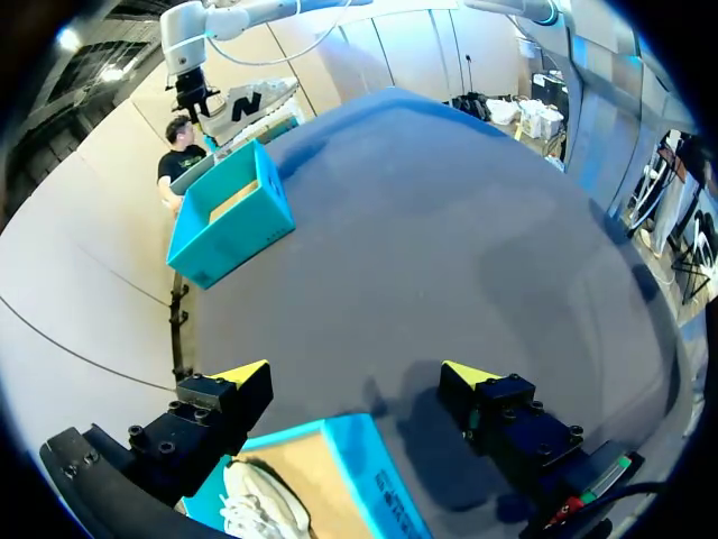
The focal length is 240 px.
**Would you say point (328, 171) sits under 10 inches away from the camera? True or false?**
False

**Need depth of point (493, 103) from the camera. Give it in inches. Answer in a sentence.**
Measured from the camera, point (493, 103) is 63.8 inches away.

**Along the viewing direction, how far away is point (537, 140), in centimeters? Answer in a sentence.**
Measured from the camera, point (537, 140) is 149.8 centimeters away.

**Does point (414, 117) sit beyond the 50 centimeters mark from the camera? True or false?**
True

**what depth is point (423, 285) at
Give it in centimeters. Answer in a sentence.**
The distance from the camera to point (423, 285) is 36.7 centimeters.

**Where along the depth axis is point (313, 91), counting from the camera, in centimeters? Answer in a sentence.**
The depth of point (313, 91) is 169.8 centimeters.

